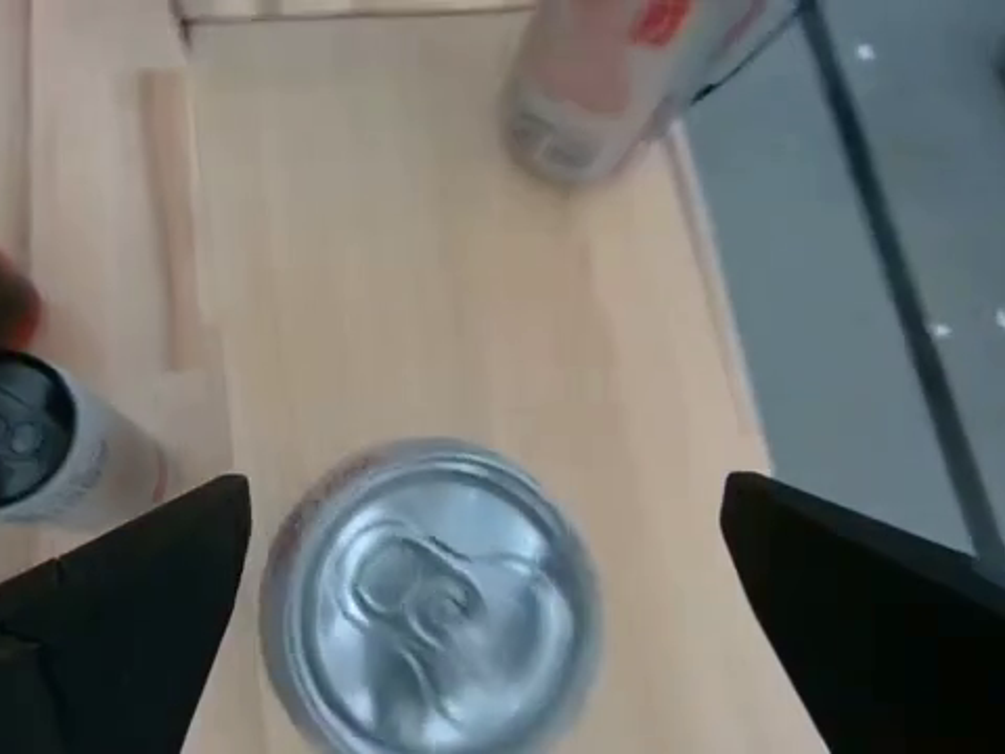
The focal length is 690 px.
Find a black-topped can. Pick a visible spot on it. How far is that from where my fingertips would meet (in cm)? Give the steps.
Where the fingertips would meet: at (496, 495), depth ≈ 10.9 cm
Black-topped can: at (24, 453), depth ≈ 22.2 cm
Forward = object depth − fingertip depth = 22.2 − 10.9 = 11.3 cm
Right of the fingertips ≈ -14.3 cm
Down from the fingertips ≈ 0.6 cm
Straight-line distance = √(forward² + right² + down²) = √(11.3² + (-14.3)² + 0.6²) = 18.2 cm
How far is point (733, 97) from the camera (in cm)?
155.1
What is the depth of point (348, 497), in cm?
12.3
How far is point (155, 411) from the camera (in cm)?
38.1
